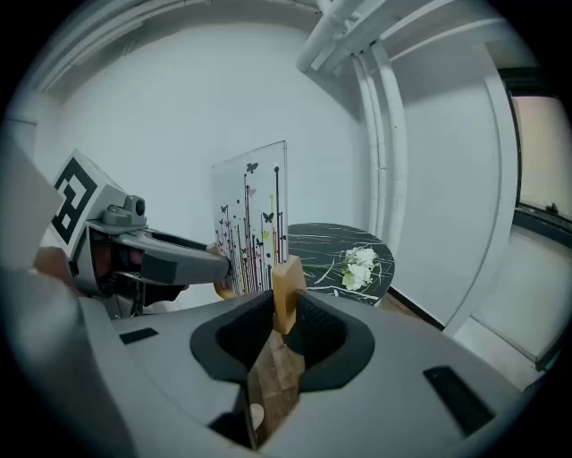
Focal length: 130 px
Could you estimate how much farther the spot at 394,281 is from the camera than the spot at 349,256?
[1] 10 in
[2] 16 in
2
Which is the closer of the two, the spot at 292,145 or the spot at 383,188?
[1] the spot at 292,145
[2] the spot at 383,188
2
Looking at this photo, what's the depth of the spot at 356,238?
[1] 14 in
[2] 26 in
2
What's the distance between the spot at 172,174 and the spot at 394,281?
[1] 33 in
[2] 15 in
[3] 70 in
3
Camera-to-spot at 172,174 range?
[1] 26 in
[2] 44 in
1
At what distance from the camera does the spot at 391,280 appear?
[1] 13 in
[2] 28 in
1
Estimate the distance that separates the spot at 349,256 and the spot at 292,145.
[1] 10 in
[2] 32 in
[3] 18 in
2
